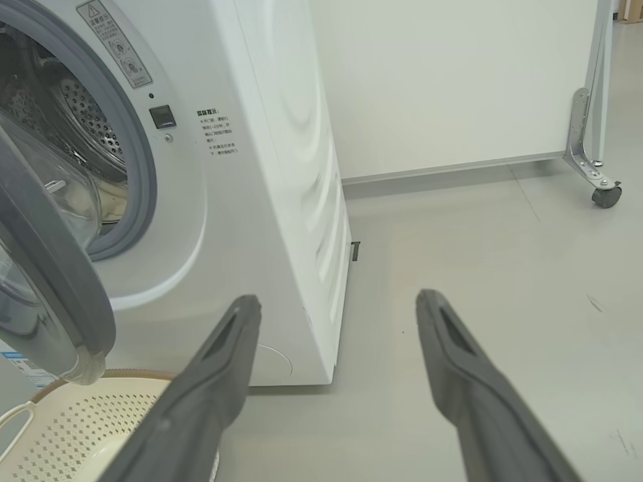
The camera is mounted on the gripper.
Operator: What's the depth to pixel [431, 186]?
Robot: Depth: 1.147 m.
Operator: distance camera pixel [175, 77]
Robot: Around 0.367 m.
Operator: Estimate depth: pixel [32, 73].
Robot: The depth is 0.682 m.
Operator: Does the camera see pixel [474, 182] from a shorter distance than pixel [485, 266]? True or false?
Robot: False.
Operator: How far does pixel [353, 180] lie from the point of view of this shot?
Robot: Pixel [353, 180] sits about 1.136 m away.
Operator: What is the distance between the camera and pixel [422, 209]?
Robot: That's 1.051 m.
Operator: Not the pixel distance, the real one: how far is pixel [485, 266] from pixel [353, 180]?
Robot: Roughly 0.465 m.
